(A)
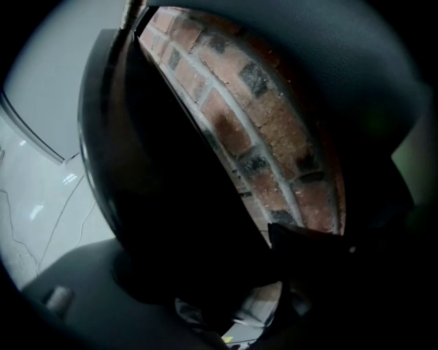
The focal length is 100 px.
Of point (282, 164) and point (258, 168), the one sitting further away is point (258, 168).
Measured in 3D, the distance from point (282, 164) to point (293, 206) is seven centimetres.
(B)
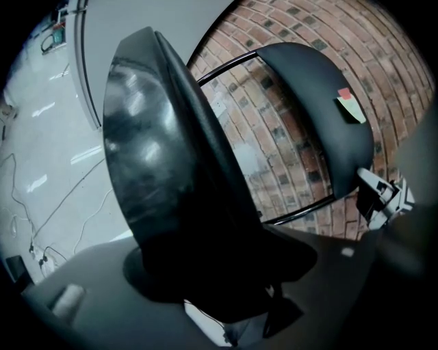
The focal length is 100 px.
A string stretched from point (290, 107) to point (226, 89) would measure twenty-seven centimetres.
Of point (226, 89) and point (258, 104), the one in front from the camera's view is point (258, 104).
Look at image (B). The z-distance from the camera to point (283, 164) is thirty-four centimetres.
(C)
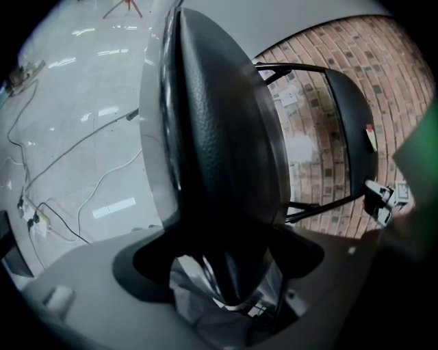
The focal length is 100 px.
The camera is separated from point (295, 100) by thirty-nine centimetres.
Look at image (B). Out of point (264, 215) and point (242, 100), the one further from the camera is point (264, 215).
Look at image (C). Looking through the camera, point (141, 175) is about thirty-seven centimetres away.
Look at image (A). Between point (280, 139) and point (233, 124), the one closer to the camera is point (280, 139).
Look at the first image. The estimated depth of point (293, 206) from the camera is fourteen centimetres.
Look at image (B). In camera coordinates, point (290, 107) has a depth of twenty-six centimetres.
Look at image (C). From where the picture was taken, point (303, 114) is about thirty-eight centimetres away.
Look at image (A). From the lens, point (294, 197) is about thirteen centimetres away.
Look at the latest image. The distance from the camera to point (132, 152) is thirty-six centimetres.
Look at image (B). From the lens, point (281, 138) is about thirty-two centimetres away.
